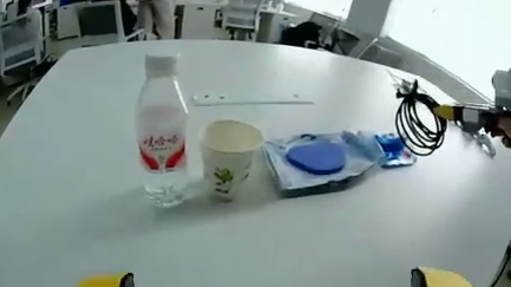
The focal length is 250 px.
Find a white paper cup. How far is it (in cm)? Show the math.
Position in the image: (231, 143)
Edge pixels: (210, 191), (239, 122)
Apparent size = sqrt((239 - 210)^2 + (191 - 122)^2) = 75 px
Real size ≈ 9.1 cm
Depth = focal length * real size / apparent size = 250 * 9.1 / 75 = 30.3 cm
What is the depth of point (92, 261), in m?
0.201
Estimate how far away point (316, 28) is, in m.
2.346
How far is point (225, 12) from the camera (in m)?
2.666
